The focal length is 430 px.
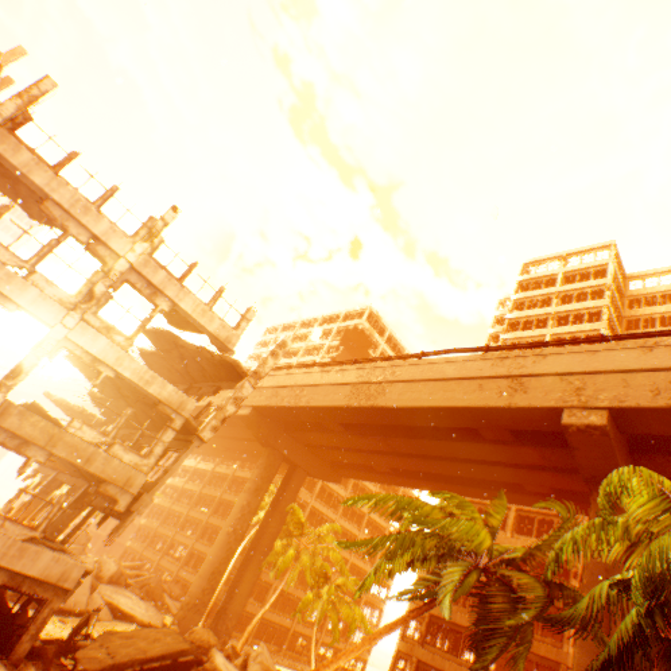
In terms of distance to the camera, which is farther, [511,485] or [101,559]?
[101,559]

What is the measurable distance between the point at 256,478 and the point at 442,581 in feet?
80.3

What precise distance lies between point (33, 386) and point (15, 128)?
73172mm

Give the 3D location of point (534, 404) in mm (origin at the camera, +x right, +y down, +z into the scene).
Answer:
(8529, 3015, 17729)

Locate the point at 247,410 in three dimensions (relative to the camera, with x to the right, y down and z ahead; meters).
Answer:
(-6.57, 5.79, 33.11)

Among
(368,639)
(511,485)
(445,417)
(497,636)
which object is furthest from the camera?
(511,485)

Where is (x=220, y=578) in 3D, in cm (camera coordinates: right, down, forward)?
(-784, 1688, 2981)

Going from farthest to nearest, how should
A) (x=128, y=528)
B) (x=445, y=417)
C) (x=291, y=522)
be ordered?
(x=128, y=528)
(x=291, y=522)
(x=445, y=417)

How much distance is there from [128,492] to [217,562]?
18.3m

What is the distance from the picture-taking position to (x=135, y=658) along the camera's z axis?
45.7 feet

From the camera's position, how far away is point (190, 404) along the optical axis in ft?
54.2

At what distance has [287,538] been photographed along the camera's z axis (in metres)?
34.3

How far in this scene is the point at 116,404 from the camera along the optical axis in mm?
19751

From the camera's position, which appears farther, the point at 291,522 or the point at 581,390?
the point at 291,522

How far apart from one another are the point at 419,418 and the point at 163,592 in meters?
27.4

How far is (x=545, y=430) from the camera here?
1875 centimetres

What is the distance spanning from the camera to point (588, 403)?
16.2 meters

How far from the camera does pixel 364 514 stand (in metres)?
56.5

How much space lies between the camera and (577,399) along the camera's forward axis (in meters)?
16.6

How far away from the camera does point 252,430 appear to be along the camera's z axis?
111ft

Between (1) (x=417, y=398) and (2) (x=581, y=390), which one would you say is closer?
(2) (x=581, y=390)

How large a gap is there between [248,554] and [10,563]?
22133mm

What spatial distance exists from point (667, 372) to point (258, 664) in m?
21.8
